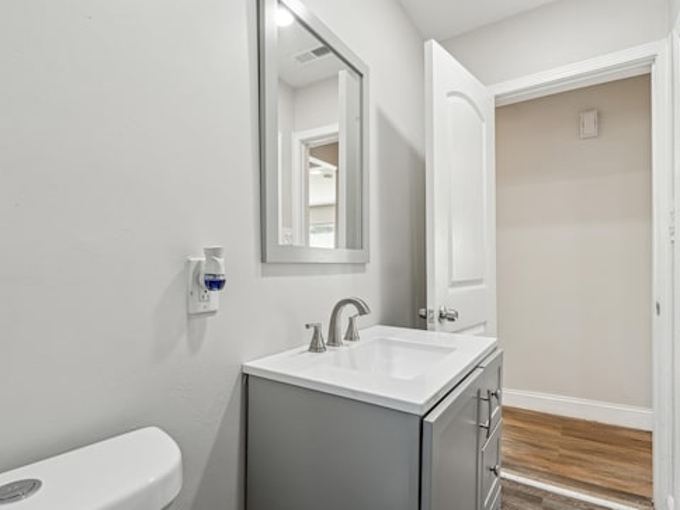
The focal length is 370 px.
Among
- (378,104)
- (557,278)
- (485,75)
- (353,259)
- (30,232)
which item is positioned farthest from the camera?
(557,278)

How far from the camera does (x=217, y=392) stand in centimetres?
92

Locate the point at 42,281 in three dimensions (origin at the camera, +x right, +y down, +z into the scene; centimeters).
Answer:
(-51, 5, 62)

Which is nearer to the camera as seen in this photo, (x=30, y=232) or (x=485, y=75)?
(x=30, y=232)

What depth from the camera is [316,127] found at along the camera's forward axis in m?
1.38

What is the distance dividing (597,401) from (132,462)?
305 cm

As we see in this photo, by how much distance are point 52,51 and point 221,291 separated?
58cm

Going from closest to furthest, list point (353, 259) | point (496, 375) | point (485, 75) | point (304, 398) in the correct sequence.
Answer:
point (304, 398)
point (496, 375)
point (353, 259)
point (485, 75)

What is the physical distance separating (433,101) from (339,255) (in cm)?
80

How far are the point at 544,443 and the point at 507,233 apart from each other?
1504mm

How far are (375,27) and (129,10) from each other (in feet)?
4.22

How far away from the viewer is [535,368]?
285 centimetres

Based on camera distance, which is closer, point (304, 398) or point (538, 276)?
point (304, 398)

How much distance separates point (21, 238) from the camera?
0.60m

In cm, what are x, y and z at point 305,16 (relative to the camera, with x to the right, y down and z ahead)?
(-12, -79, 126)

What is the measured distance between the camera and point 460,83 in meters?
1.87

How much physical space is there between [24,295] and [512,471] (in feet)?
7.55

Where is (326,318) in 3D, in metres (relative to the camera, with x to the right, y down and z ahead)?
(-0.05, 0.24, 1.37)

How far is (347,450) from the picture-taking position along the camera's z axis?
0.80 meters

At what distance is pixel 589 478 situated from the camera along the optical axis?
193 centimetres

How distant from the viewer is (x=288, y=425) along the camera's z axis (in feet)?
2.97

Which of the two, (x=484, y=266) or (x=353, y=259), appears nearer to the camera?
(x=353, y=259)

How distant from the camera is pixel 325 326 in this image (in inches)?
53.9
